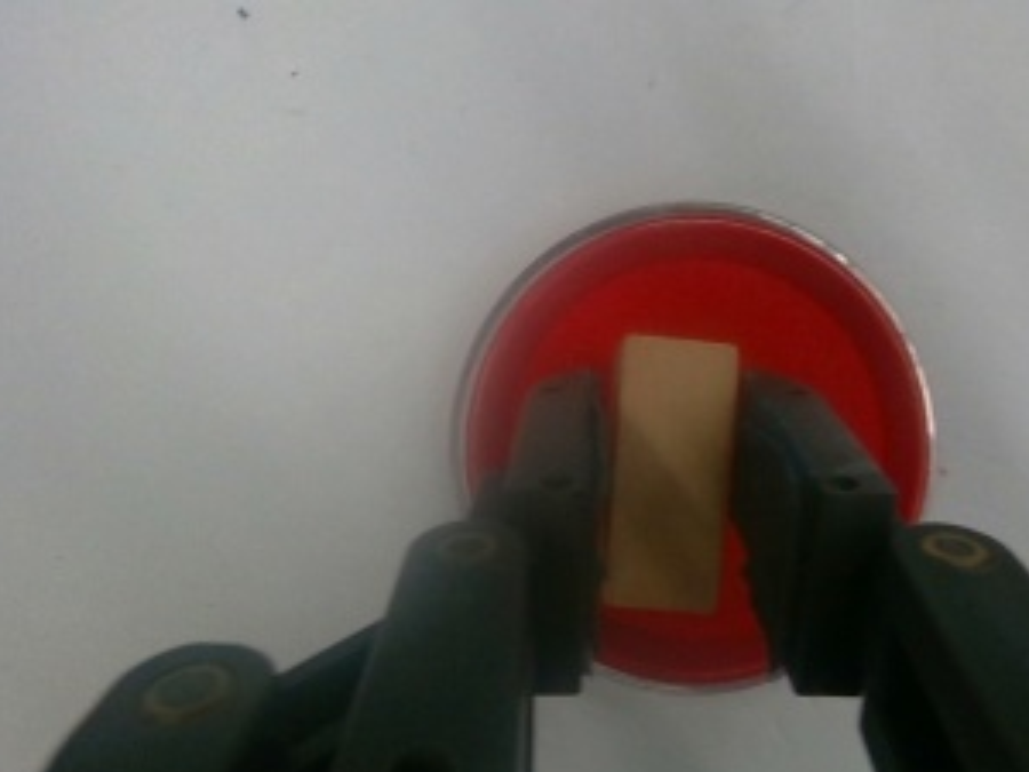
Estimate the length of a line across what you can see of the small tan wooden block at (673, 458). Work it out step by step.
Physical size ~ 3.4 cm
Opposite edges: (664, 608), (681, 341)
Size in pixels = sqrt((681 - 664)**2 + (608 - 341)**2) = 268 px
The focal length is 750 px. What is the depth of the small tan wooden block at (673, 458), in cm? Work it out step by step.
Depth = focal length * physical size / size in pixels = 750 * 3.4 / 268 = 9.5 cm
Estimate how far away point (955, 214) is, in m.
0.140
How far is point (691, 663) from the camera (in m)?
0.120
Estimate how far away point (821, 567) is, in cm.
7.4
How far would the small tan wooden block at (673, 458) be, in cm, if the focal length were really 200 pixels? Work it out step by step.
Depth = focal length * physical size / size in pixels = 200 * 3.4 / 268 = 2.5 cm
